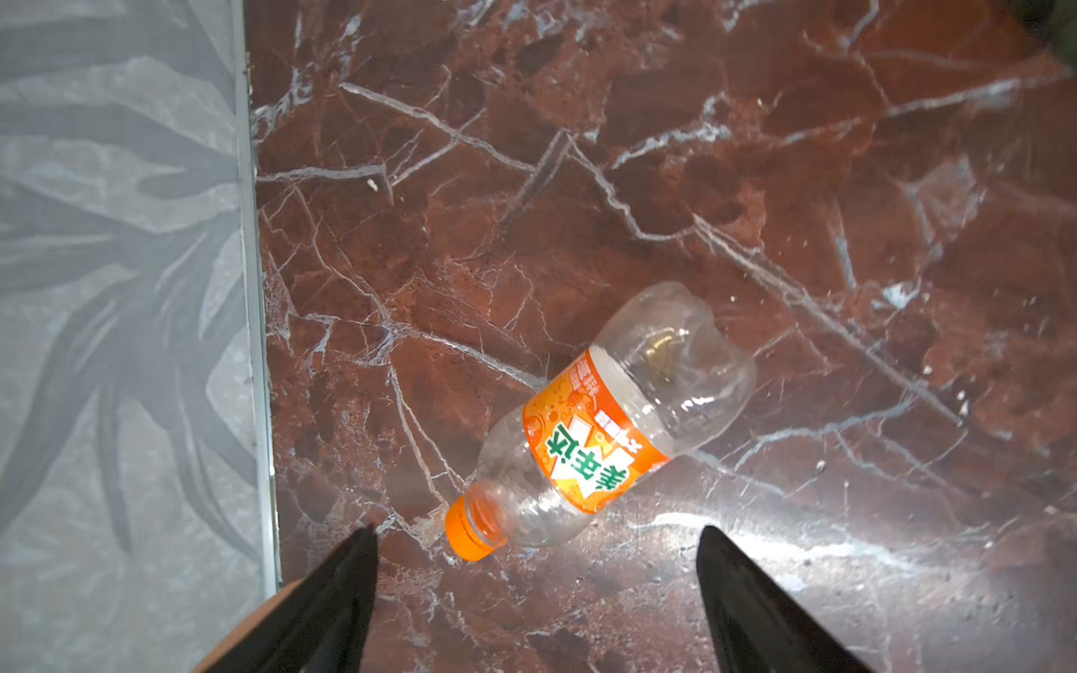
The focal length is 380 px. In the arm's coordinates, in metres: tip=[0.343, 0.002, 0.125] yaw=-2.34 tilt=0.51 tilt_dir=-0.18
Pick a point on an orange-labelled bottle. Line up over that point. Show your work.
Orange-labelled bottle: at (601, 431)
Going straight down, the gripper lands at: (577, 464)
Offset right in the picture ≈ 0.009 m
Offset up in the picture ≈ 0.013 m
Picture right, in the arm's axes = (cos(yaw), sin(yaw)) = (cos(-2.34), sin(-2.34)) = (-0.696, -0.718)
Picture up, in the arm's axes = (-sin(yaw), cos(yaw)) = (0.718, -0.696)
Move = offset right · picture right + offset up · picture up = 0.009 · (-0.696, -0.718) + 0.013 · (0.718, -0.696) = (0.003, -0.016) m
New position = tip + move = (0.343, 0.002) + (0.003, -0.016) = (0.346, -0.014) m
Length of the move = √(0.003² + (-0.016)²) = 0.016 m
Lined up before moving (within 0.02 m)? 0.016 < 0.02, so yes
